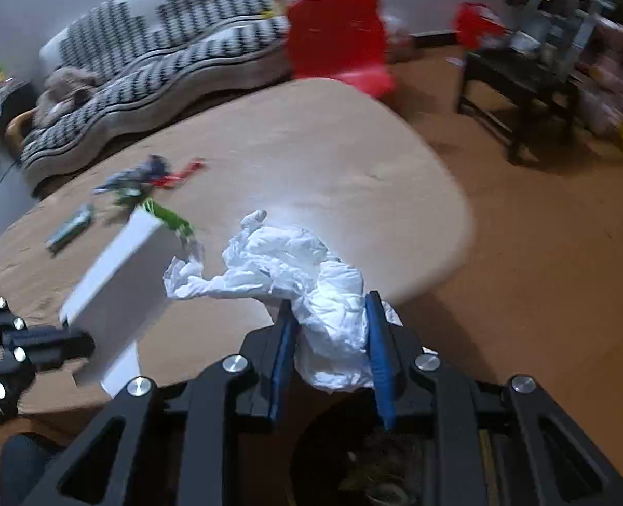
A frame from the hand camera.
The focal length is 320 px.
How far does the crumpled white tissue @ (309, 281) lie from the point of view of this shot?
That's 115mm.

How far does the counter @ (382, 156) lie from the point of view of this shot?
That's 366mm.

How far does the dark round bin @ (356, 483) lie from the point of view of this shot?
That's 446mm.

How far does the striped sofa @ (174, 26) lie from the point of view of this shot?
That's 1170mm.

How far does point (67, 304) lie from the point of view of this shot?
That's 158mm.

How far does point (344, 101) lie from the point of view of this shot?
That's 480mm.

